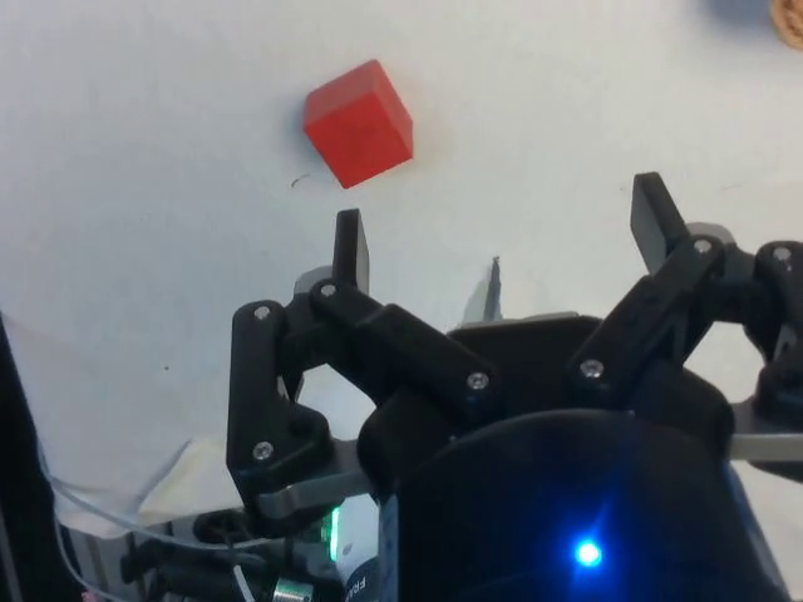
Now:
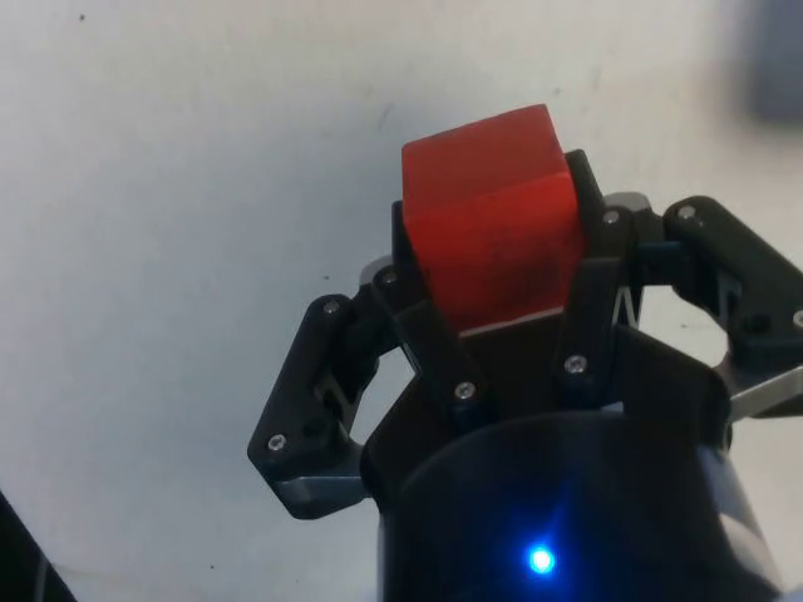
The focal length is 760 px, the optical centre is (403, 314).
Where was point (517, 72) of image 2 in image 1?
out of view
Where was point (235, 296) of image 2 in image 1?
[258, 90]
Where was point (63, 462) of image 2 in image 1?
[52, 233]
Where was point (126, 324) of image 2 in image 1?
[151, 99]
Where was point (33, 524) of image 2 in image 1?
[3, 297]
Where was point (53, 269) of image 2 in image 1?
[99, 29]
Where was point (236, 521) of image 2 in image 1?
[201, 322]
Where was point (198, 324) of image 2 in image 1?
[218, 112]
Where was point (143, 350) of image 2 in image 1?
[160, 129]
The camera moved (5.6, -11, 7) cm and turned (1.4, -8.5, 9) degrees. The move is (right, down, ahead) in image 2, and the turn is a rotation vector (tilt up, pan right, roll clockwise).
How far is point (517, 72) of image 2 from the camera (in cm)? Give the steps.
Same point in image 1: out of view, so can't triangulate
Estimated depth ≈ 35.1 cm
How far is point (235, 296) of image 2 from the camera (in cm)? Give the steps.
Same point in image 1: (258, 90)
Lens distortion: small
With the camera's turn undone = (258, 90) rotated by (-1.4, 8.5, -9) degrees = (342, 130)
Shift in y = 130 − 296 = -166 px
Pixels from centre = 130 − 314 = -184 px
Depth = (focal length × move down − pixels from centre × move ahead) ÷ shift = (760 × (-11) − (-184) × 7) ÷ (-166) = (-8360 − (-1288)) ÷ (-166) = -7072 ÷ (-166) = 42.6 cm
